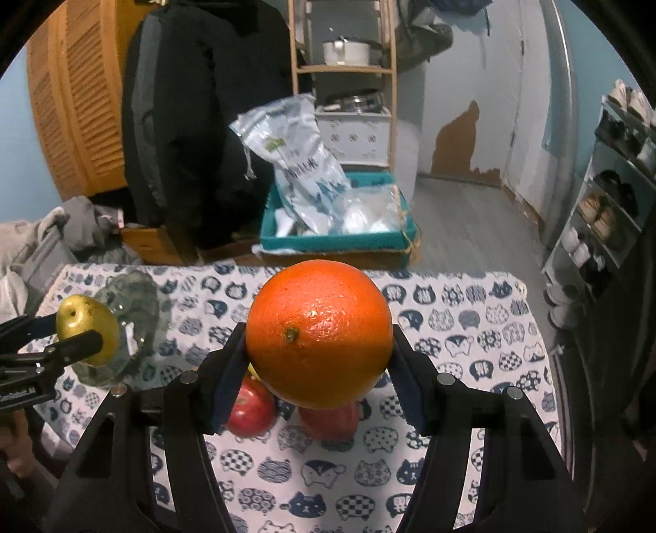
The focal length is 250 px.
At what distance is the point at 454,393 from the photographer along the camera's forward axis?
0.201ft

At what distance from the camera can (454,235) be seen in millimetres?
1083

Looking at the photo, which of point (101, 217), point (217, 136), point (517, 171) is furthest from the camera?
point (517, 171)

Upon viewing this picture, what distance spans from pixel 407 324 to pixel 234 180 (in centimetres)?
56.7

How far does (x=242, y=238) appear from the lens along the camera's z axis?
936 millimetres

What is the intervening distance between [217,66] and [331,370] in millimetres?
687

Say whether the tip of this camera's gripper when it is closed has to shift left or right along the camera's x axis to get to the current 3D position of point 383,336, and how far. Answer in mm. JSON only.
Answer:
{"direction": "right", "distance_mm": 24}

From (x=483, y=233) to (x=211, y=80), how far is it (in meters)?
1.30

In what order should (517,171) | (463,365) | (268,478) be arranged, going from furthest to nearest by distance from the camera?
(517,171), (463,365), (268,478)

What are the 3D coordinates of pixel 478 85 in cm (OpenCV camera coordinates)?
(97.4, -108.5, 100.2)

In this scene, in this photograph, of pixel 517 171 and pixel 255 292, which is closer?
pixel 255 292

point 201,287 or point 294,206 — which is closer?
point 201,287

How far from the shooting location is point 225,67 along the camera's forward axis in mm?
453

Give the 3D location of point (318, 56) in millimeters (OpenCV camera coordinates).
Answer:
(5, -762, 693)

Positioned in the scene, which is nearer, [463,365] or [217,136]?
[463,365]

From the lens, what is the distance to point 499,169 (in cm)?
135.4

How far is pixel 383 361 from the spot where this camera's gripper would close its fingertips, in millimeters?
45

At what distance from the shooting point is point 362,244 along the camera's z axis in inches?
21.48

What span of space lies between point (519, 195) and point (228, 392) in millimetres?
1917

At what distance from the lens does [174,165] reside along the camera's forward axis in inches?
20.59

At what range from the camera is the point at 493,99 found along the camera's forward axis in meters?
1.03

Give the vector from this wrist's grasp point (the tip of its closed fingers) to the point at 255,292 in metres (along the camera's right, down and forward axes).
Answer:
(-0.103, 0.009, 0.278)

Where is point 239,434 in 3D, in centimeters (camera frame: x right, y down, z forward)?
(-8.7, 18.9, 22.8)

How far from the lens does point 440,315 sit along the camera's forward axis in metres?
0.36

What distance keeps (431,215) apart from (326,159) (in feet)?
2.68

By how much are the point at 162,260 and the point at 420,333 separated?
102.8 centimetres

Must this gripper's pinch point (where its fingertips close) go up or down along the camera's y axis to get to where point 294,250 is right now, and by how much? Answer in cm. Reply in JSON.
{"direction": "up", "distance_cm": 7.0}
